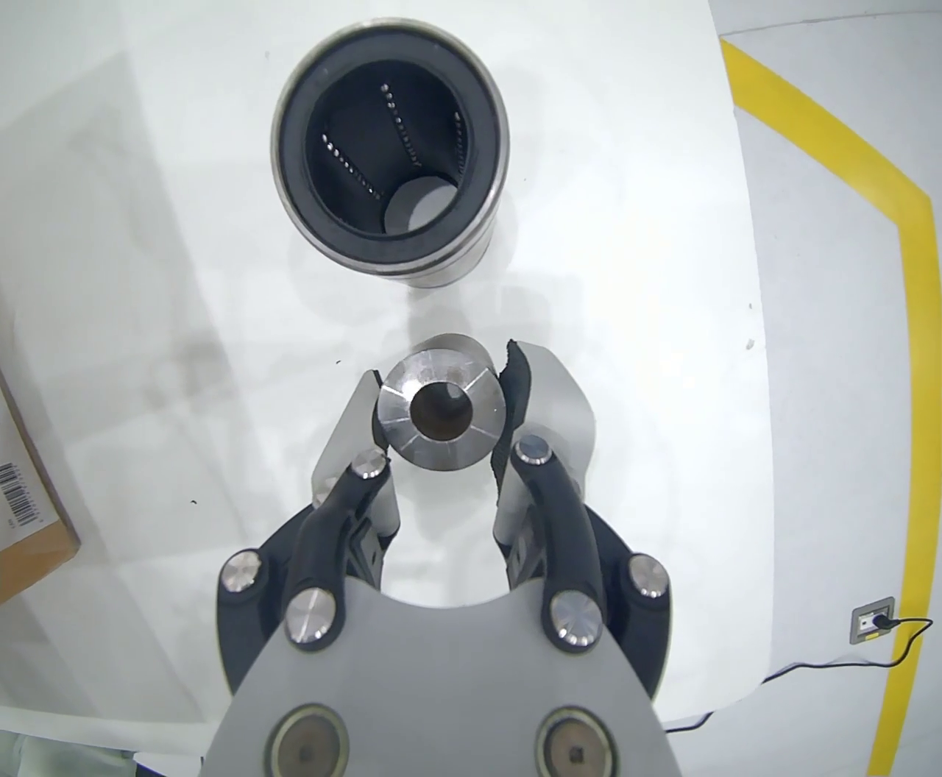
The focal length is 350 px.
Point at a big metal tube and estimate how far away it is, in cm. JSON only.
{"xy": [390, 148], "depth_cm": 10.6}
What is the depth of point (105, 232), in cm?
14.7
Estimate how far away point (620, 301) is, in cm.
13.9
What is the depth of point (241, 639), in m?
0.061
